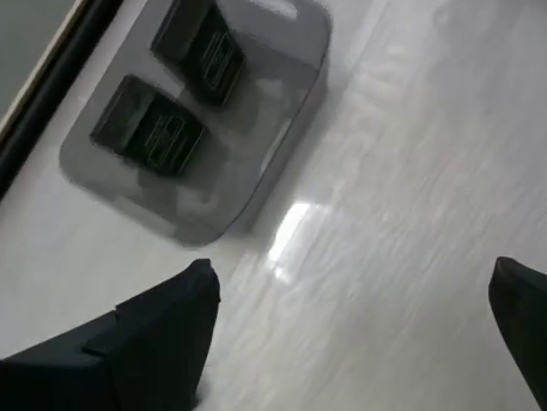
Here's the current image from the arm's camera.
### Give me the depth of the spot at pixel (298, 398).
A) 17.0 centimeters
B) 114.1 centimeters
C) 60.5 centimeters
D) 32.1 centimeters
D)

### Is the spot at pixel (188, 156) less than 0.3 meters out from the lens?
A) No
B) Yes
A)

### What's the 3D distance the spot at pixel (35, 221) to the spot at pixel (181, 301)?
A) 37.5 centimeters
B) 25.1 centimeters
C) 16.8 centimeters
A)

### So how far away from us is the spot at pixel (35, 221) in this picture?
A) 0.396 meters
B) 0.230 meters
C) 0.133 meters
A)

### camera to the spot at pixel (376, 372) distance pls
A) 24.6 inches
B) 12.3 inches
B)

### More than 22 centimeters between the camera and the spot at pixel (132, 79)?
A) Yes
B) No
A)

